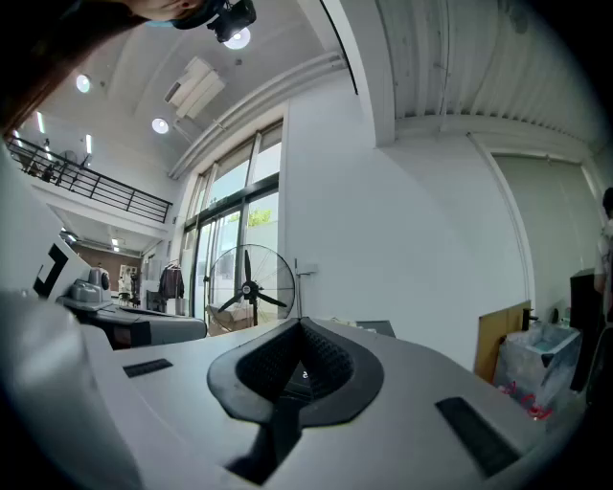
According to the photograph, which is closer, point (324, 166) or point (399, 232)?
point (399, 232)

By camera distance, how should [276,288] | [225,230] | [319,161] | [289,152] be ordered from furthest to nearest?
[225,230] > [289,152] > [319,161] > [276,288]

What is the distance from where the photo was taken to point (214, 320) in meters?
1.403

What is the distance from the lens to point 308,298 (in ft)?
3.977

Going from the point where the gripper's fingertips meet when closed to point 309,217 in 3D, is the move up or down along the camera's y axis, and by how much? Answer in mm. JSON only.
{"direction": "up", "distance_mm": 319}

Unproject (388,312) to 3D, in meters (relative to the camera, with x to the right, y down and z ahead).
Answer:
(0.627, 0.504, 0.947)

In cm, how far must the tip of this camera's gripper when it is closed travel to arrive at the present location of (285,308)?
112.3

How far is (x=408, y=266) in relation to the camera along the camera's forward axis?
37.63 inches

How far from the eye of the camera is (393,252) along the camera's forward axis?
1024 millimetres

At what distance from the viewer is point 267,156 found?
233.1 centimetres

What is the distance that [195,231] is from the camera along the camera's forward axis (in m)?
2.683

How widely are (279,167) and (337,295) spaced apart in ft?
6.609

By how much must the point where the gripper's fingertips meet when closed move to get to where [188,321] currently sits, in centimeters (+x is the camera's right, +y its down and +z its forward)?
(-10.8, 2.2, 0.5)

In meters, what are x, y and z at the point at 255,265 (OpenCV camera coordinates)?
(-0.517, 0.210, 1.461)

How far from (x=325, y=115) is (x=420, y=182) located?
1.569m

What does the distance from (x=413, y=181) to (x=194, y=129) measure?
4877mm

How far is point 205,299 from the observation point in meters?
2.197

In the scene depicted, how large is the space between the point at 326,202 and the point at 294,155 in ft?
2.784

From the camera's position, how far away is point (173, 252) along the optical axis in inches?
108.25

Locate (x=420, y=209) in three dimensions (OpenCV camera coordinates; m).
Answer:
(0.950, -0.299, 0.986)

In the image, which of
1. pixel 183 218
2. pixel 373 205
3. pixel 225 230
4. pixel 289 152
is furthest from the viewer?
pixel 183 218

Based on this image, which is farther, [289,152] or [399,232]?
[289,152]

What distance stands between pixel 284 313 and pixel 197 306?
2327 mm

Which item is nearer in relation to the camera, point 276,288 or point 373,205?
point 373,205

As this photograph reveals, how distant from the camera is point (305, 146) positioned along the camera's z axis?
5.273 feet

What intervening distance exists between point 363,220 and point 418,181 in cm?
63.0

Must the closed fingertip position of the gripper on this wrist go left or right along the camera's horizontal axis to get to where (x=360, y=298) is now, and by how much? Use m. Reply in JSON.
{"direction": "right", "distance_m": 0.440}
